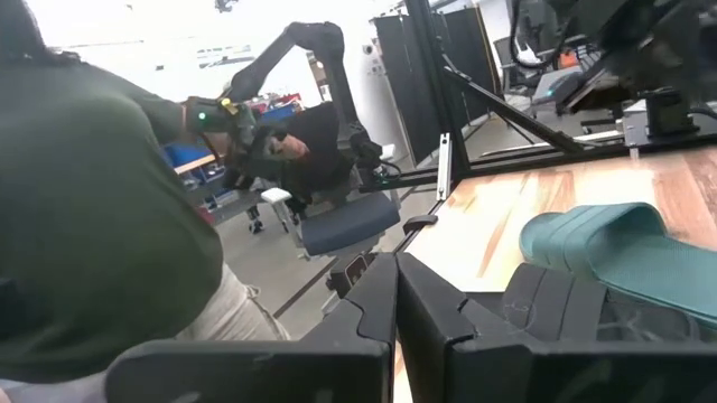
3D distance between pixel x=653, y=66 and pixel x=536, y=120: 34 cm
distant one of pixel x=120, y=24, pixel x=374, y=279: pixel x=120, y=24
range to pixel x=115, y=22: 355 cm
pixel x=272, y=383 observed depth: 4 cm
